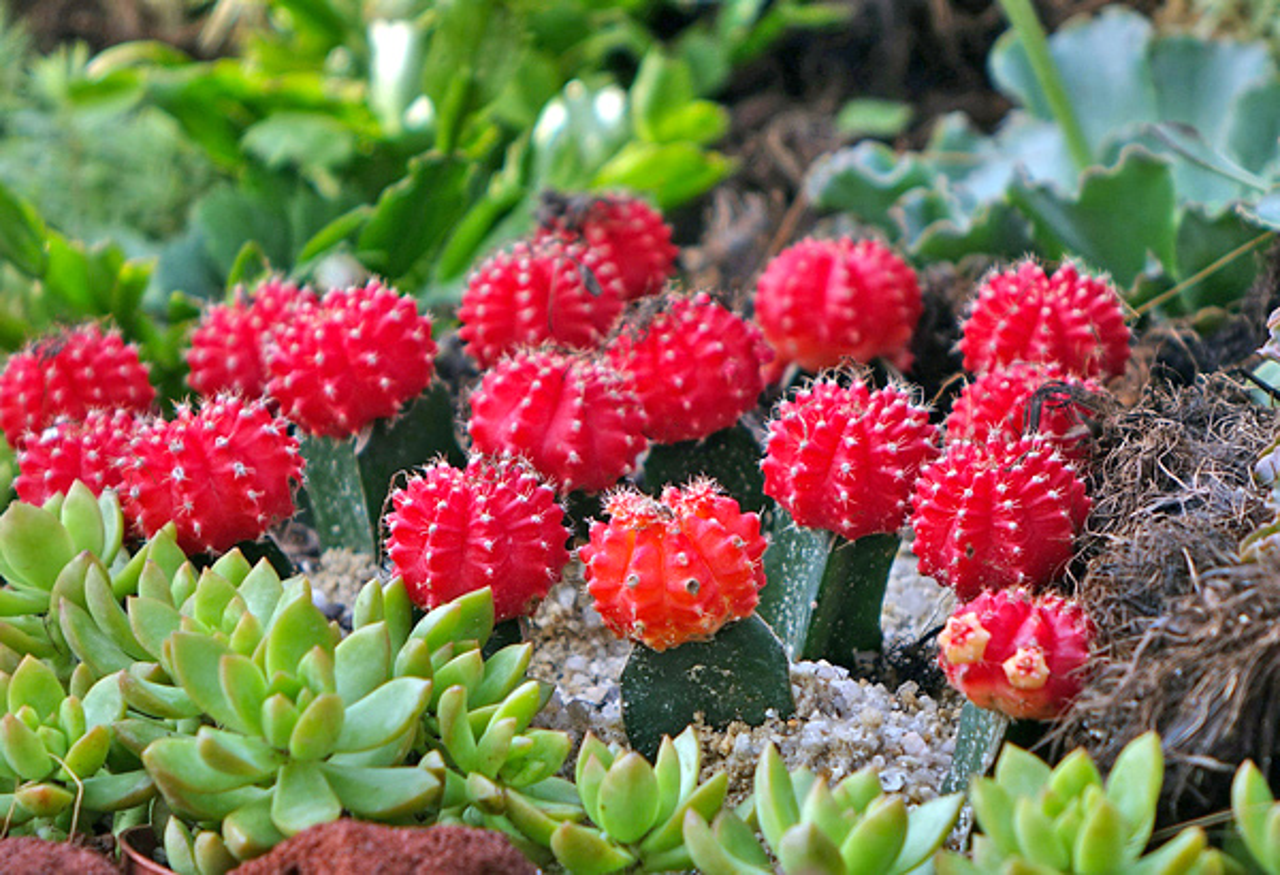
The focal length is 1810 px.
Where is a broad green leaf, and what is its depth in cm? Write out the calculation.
Pixel: (1108, 223)
Endpoints: (1031, 220), (1176, 214)
Apparent span = sqrt((1176 - 1031)^2 + (220 - 214)^2) = 145 px
Physical span: about 5.1 cm
Distance = focal length * physical span / apparent span = 1810 * 5.1 / 145 = 63.7 cm
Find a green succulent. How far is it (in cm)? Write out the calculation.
Pixel: (280, 718)
Endpoints: (131, 607), (438, 790)
Apparent span = sqrt((438 - 131)^2 + (790 - 607)^2) = 357 px
Physical span: about 8.2 cm
Distance = focal length * physical span / apparent span = 1810 * 8.2 / 357 = 41.6 cm
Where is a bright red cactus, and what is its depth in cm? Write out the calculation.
Pixel: (478, 534)
Endpoints: (387, 526), (564, 543)
Apparent span = sqrt((564 - 387)^2 + (543 - 526)^2) = 178 px
Physical span: about 4.5 cm
Distance = focal length * physical span / apparent span = 1810 * 4.5 / 178 = 45.8 cm
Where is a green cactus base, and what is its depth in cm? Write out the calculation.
Pixel: (705, 683)
Endpoints: (624, 709), (786, 660)
Apparent span = sqrt((786 - 624)^2 + (709 - 660)^2) = 169 px
Physical span: about 4.3 cm
Distance = focal length * physical span / apparent span = 1810 * 4.3 / 169 = 46.1 cm
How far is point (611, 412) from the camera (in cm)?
49.7
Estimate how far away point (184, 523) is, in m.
0.50
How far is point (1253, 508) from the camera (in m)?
0.43
